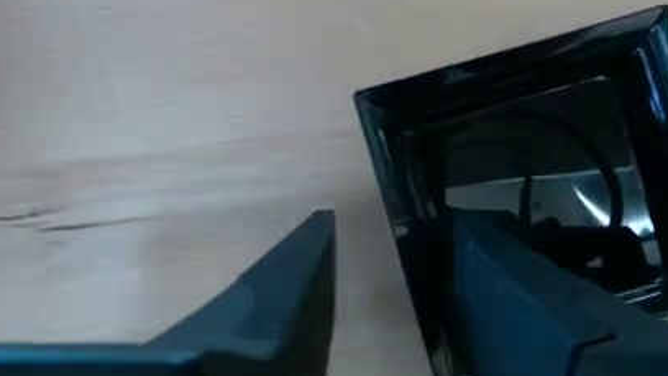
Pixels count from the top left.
The distance separating the square black plate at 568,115 from the fingertips is 0.044 m.
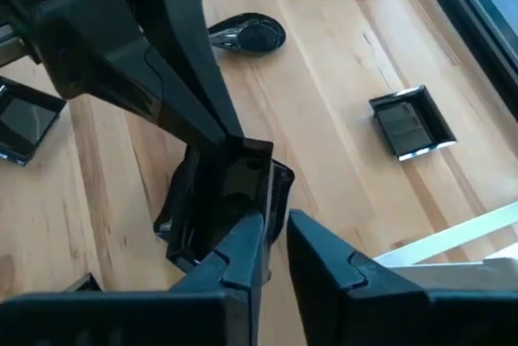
The distance separating the square black mini plate at 8,128 from the fingertips is 0.258 m.
